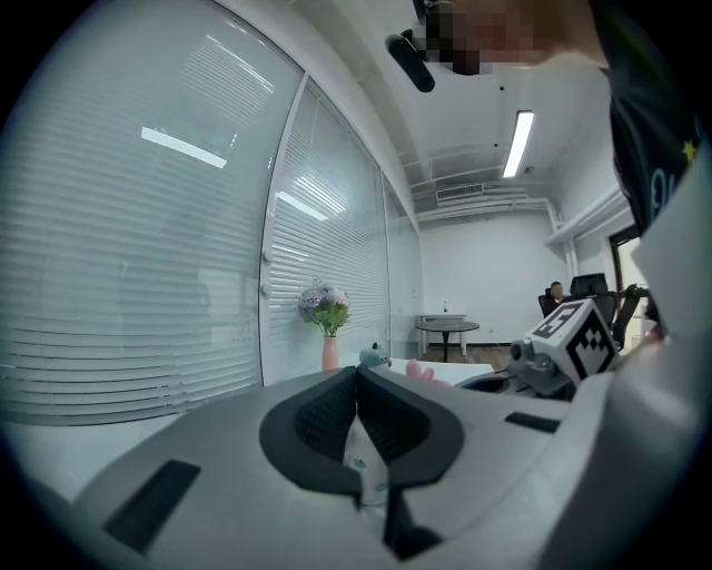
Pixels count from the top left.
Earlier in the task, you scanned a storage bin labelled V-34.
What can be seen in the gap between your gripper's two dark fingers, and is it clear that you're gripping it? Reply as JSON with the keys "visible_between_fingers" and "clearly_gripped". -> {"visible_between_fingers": "something pale with small teal marks", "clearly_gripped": false}
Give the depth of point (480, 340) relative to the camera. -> Its depth is about 8.8 ft.
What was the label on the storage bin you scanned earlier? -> The storage bin was labelled V-34.
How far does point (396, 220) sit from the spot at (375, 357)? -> That's roughly 6.4 ft.
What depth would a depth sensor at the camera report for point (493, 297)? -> Estimated at 8.7 ft.
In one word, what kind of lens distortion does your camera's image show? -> Fisheye
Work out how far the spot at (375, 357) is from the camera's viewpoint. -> The camera is 0.5 ft from the spot at (375, 357).
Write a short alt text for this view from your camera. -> A fisheye view past a gripper's dark fingers shows flowers in a pink vase beside glass partitions with blinds, in a white-walled office.
